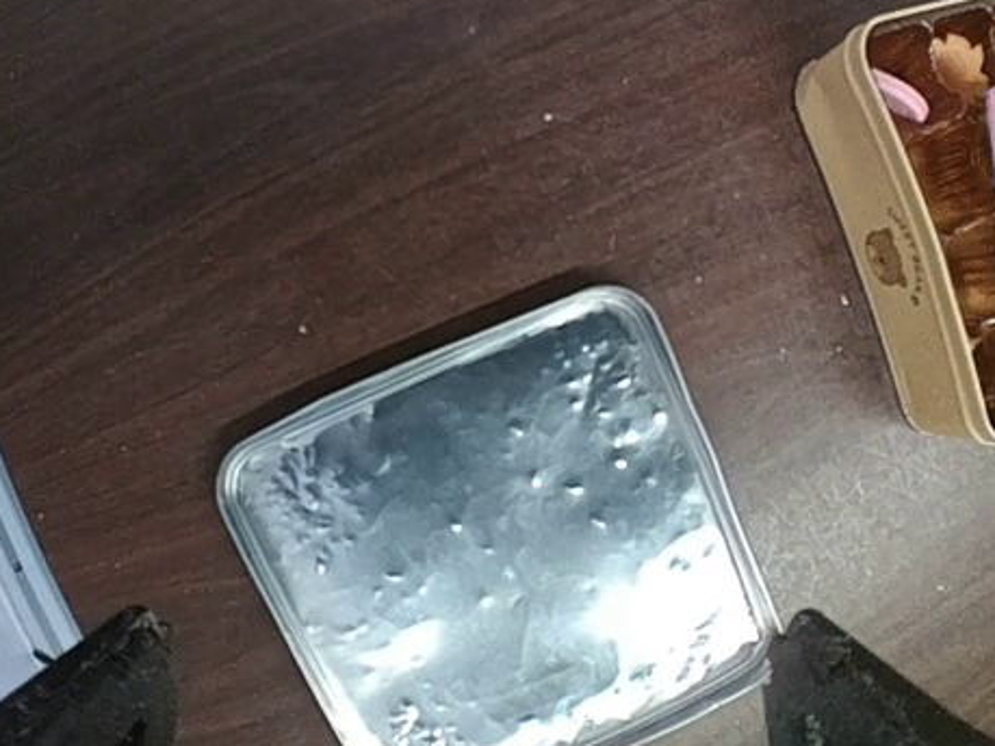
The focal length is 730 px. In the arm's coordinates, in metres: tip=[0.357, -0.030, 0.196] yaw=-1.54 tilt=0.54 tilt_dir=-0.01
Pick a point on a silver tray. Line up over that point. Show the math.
Silver tray: pixel (490, 538)
Spot straight below the gripper: (458, 477)
Offset right in the picture: about 0.013 m
Offset up in the picture: about -0.025 m
Picture right, in the arm's axes = (cos(yaw), sin(yaw)) = (cos(-1.54), sin(-1.54)) = (0.031, -1.000)
Picture up, in the arm's axes = (-sin(yaw), cos(yaw)) = (1.000, 0.031)
Move = offset right * picture right + offset up * picture up = 0.013 * (0.031, -1.000) + (-0.025) * (1.000, 0.031) = (-0.025, -0.014) m
Goal = tip + move = (0.357, -0.030) + (-0.025, -0.014) = (0.332, -0.044) m
Distance to move = sqrt((-0.025)^2 + (-0.014)^2) = 0.029 m
Lined up before the move (within 0.02 m)? 0.029 >= 0.02, so no
